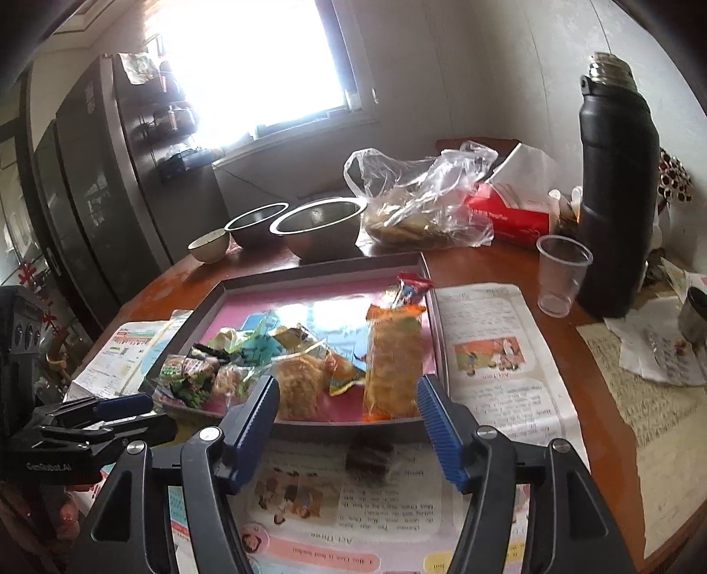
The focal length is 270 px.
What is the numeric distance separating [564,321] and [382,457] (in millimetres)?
240

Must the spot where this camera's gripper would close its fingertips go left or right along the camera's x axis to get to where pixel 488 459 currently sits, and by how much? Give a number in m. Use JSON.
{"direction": "right", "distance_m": 0.039}

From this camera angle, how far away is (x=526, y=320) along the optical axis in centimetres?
24.3

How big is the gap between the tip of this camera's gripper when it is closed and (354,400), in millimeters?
86

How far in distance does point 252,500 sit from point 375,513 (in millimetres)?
92

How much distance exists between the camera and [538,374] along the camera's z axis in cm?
19.1

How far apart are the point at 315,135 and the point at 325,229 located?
1.06 metres

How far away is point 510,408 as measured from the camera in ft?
0.58

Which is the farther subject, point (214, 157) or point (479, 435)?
point (214, 157)

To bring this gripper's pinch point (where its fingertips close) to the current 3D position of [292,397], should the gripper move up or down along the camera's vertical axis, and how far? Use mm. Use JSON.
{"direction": "down", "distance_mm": 29}

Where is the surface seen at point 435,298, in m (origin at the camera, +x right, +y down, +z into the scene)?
(0.080, -0.010, 0.247)

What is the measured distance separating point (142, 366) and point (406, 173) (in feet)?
1.65

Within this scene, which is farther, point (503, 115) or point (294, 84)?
point (294, 84)

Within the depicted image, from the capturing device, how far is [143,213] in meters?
0.77

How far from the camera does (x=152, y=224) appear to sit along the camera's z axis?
821mm

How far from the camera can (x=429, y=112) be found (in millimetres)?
1017

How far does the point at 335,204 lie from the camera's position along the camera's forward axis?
501 millimetres

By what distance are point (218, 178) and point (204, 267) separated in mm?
988

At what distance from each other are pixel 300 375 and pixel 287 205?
0.51m

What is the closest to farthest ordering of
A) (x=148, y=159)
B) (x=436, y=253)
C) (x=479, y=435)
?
(x=479, y=435) → (x=436, y=253) → (x=148, y=159)

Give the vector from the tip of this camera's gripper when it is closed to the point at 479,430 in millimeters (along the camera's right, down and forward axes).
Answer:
(40, 3, -55)

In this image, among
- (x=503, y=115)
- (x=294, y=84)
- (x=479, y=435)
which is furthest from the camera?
(x=294, y=84)

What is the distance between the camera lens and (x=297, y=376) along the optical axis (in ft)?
0.65

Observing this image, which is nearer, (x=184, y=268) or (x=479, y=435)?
(x=479, y=435)

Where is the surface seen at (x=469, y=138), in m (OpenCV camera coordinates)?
(0.524, -0.750, 0.936)

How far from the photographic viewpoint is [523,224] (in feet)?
1.10

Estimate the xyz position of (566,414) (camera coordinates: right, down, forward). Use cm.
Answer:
(16.9, 8.3, 15.0)
